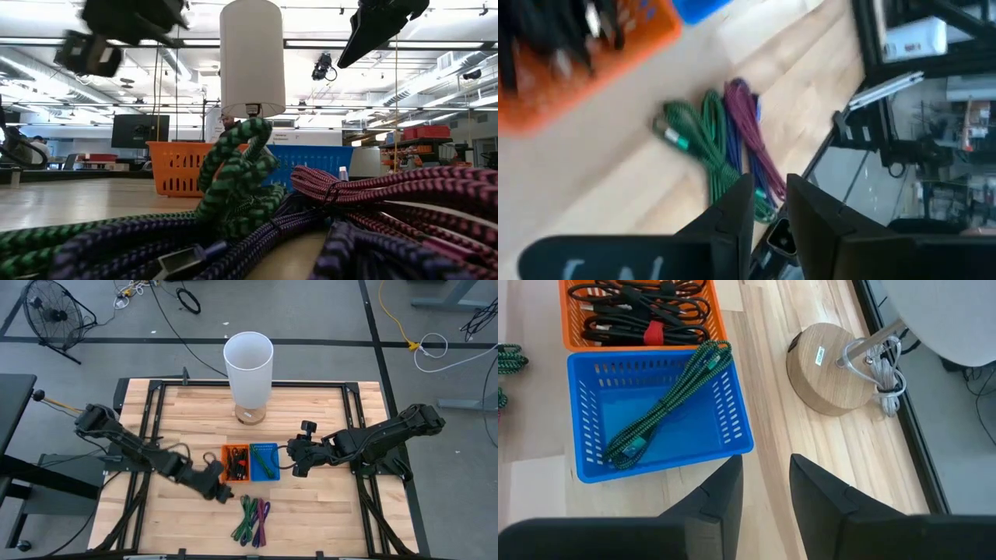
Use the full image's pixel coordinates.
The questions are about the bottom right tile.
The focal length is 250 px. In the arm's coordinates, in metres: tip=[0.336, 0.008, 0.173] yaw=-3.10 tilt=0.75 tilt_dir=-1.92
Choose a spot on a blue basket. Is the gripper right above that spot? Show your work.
Blue basket: pixel (615, 403)
Spot straight below the gripper: (697, 490)
Gap right in the picture ≈ -0.094 m
Gap up in the picture ≈ 0.088 m
Picture right, in the arm's axes = (cos(yaw), sin(yaw)) = (cos(-3.10), sin(-3.10)) = (-0.999, -0.042)
Picture up, in the arm's axes = (-sin(yaw), cos(yaw)) = (0.042, -0.999)
Move = gap right × picture right + gap up × picture up = -0.094 × (-0.999, -0.042) + 0.088 × (0.042, -0.999) = (0.098, -0.084) m
Target = tip + move = (0.336, 0.008) + (0.098, -0.084) = (0.434, -0.076) m
Distance to move = √(0.098² + (-0.084)²) = 0.129 m
Lined up (within 0.02 m)? 0.129 ≥ 0.02, so no
